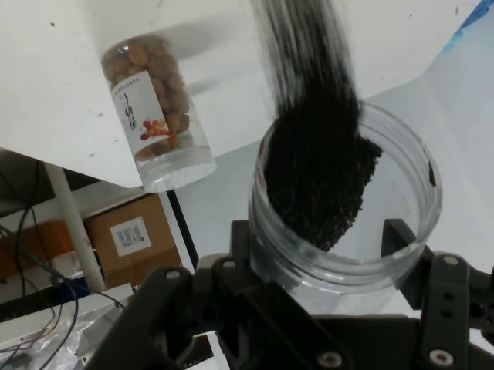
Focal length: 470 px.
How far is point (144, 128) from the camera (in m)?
0.374
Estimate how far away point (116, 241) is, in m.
1.419
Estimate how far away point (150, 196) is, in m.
1.416
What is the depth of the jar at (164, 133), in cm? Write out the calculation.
True size ≈ 12.9 cm
Edges: (131, 39), (183, 185)
Apparent size = sqrt((183 - 131)^2 + (185 - 39)^2) = 155 px
Distance = focal length * true size / apparent size = 470 * 12.9 / 155 = 39.1 cm
